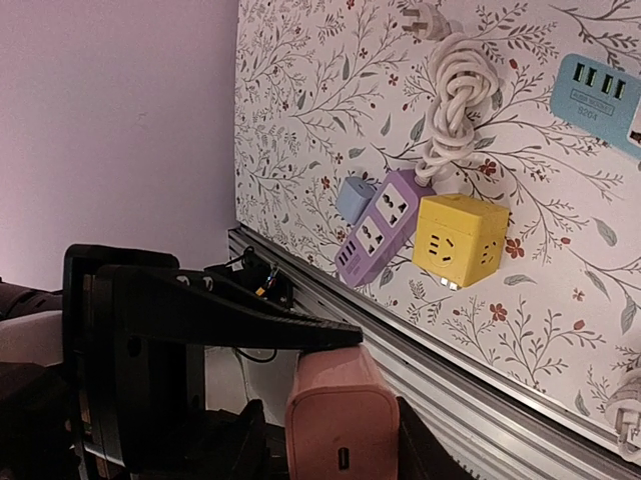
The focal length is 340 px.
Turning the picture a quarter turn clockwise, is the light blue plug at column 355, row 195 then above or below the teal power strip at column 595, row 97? Above.
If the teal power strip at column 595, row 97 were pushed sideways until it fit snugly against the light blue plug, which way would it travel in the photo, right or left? Left.
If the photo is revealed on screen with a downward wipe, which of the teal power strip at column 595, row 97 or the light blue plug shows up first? The teal power strip.
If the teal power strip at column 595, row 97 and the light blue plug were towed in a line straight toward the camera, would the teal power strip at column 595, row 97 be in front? Yes.
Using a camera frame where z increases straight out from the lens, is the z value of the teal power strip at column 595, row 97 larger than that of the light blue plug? No.
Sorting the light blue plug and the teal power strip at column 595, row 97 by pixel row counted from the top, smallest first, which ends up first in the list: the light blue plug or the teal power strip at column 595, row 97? The teal power strip.
